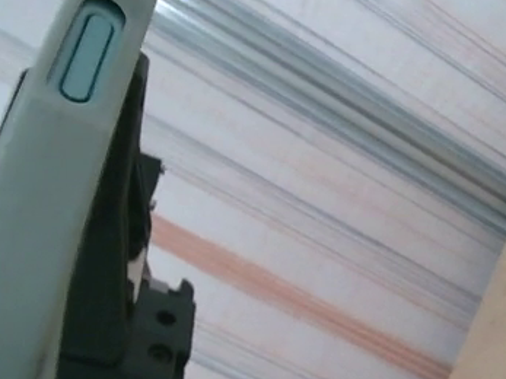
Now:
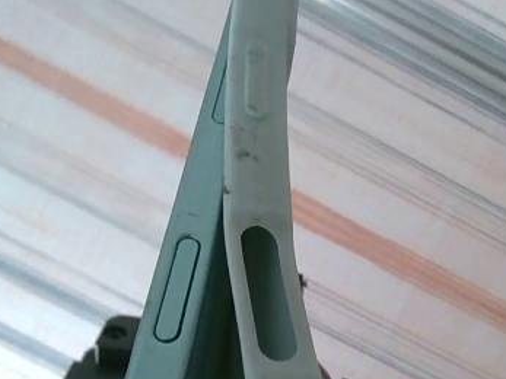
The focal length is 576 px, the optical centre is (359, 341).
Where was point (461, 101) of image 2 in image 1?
[278, 105]
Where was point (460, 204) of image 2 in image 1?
[279, 207]
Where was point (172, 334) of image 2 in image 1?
moved
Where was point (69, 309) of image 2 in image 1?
out of view
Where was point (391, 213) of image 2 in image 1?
[209, 214]
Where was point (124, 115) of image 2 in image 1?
out of view
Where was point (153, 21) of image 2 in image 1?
out of view
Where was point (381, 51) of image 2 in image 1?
[195, 51]
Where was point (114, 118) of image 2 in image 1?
out of view
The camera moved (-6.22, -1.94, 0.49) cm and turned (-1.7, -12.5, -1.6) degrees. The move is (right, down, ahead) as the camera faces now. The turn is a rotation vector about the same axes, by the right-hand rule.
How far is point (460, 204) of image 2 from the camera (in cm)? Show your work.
In image 1: (279, 207)
Lens distortion: small
With the camera's turn undone = (279, 207) rotated by (1.7, 12.5, 1.6) degrees = (409, 189)
Shift in x = 409 - 460 = -51 px
Pixels from centre = 409 - 359 = 50 px
Depth = (focal length * move right - pixels from centre * move ahead) / shift = (576 * (-6.22) - 50 * 0.49) / (-51) = (-3582.72 - 24.5) / (-51) = -3607.22 / (-51) = 70.7 cm
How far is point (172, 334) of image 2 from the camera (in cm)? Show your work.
In image 1: it moved, so can't triangulate
Estimated depth ~ 9.0 cm
